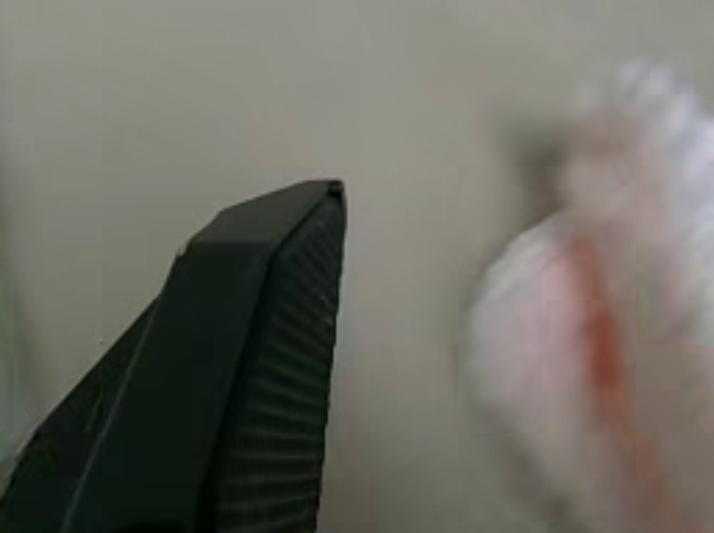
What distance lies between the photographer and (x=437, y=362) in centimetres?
19.4

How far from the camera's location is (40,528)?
67 mm

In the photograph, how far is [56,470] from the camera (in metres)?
0.071

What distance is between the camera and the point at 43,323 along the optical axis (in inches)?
7.46

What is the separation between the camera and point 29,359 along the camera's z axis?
0.185 m

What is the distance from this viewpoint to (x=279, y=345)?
79mm

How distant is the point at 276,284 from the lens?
0.080m

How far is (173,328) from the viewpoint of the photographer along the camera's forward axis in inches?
2.98
